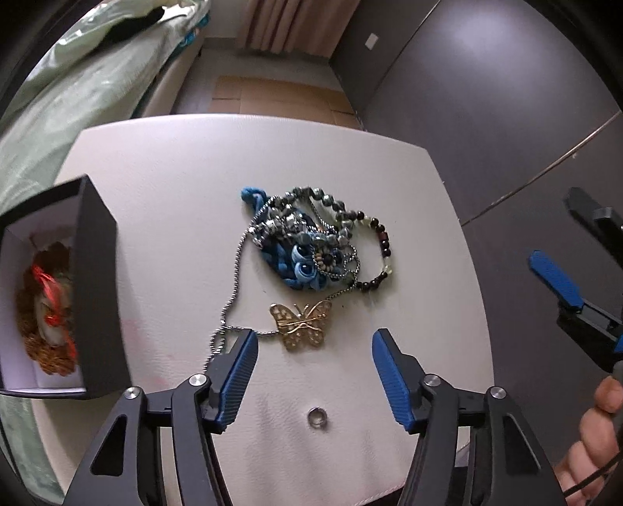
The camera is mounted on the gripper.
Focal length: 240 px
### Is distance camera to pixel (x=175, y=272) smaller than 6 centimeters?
No.

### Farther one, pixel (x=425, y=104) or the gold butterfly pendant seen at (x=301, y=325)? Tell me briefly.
That would be pixel (x=425, y=104).

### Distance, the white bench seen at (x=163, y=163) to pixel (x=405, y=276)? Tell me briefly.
22.5 centimeters or so.

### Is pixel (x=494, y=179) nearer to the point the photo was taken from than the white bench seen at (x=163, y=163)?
No.

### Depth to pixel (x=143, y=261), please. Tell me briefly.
Estimated at 13.0 centimeters.

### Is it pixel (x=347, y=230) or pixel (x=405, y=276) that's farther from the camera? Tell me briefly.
That's pixel (x=405, y=276).

